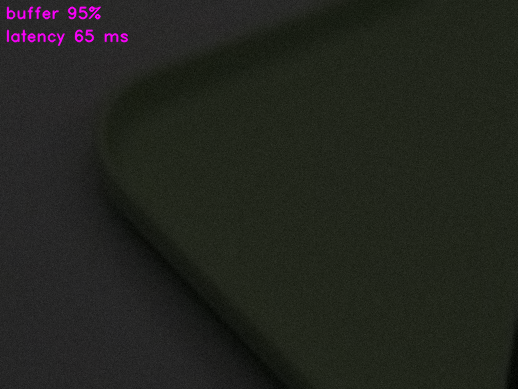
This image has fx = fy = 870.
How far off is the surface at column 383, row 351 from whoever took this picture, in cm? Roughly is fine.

It's about 21cm away.

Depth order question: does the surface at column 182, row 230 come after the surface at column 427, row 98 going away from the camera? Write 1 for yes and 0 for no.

0

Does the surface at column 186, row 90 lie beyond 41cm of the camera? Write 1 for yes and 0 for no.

0

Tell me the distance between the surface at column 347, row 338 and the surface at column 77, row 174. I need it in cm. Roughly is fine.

Roughly 8cm in a straight line.

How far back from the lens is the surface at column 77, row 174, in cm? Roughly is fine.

Roughly 23cm from the viewpoint.

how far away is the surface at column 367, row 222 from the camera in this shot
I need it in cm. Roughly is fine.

About 24cm.

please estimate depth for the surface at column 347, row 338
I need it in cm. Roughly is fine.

Approximately 21cm.

